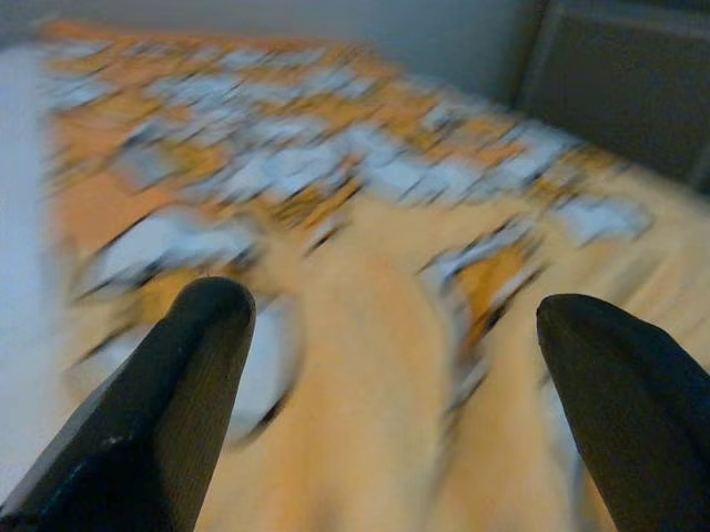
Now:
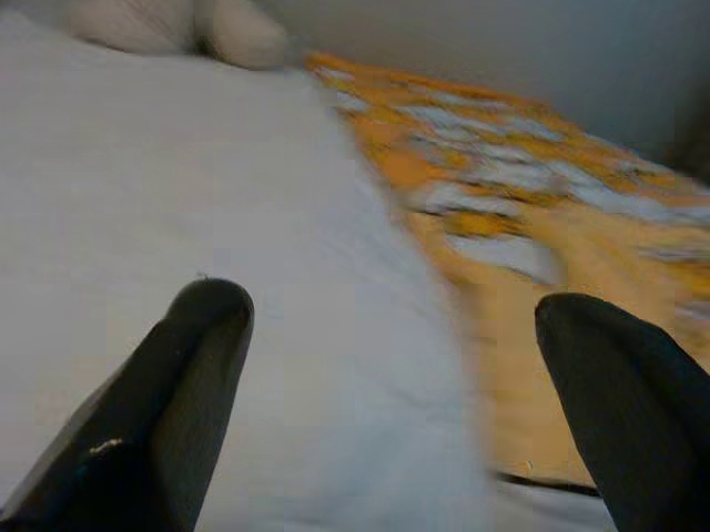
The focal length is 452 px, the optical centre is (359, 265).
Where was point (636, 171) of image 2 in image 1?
[452, 121]
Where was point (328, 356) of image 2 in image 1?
out of view
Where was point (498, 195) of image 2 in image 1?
[242, 211]
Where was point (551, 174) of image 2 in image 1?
[343, 150]
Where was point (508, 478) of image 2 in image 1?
out of view
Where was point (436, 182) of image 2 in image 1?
[148, 210]
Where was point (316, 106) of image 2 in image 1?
[13, 106]
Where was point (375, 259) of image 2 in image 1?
out of view
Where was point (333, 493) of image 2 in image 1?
out of view
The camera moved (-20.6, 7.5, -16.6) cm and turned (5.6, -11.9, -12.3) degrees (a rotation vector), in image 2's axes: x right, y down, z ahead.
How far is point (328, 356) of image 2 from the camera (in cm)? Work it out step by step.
Same point in image 1: out of view, so can't triangulate
Depth by eye: about 32.8 cm
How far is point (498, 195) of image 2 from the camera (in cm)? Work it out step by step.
Same point in image 1: (242, 211)
Lens distortion: small
With the camera's turn undone = (242, 211) rotated by (-5.6, 11.9, 12.3) degrees = (347, 243)
Shift in x = 347 - 498 = -151 px
Pixels from centre = 347 - 359 = -12 px
Depth = (focal length * move right - pixels from centre * move ahead) / shift = (452 * (-20.6) - (-12) * (-16.6)) / (-151) = (-9311.2 - 199.2) / (-151) = -9510.4 / (-151) = 63.0 cm
